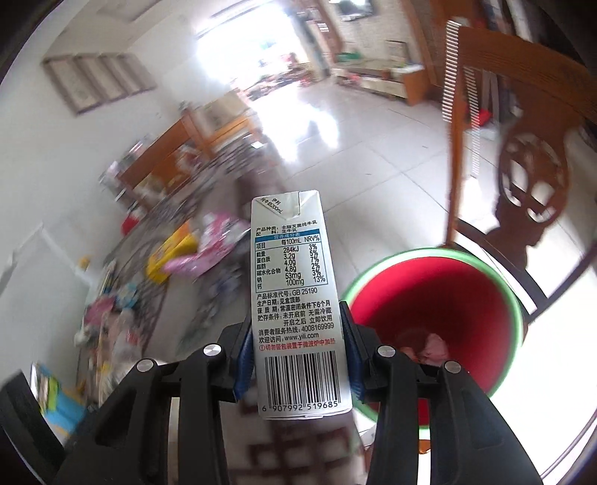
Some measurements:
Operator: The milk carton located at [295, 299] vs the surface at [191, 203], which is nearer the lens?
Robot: milk carton located at [295, 299]
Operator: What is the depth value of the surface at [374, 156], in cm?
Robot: 156.0
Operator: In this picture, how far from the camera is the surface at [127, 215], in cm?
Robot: 109.1
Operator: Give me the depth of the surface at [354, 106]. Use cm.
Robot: 228.3
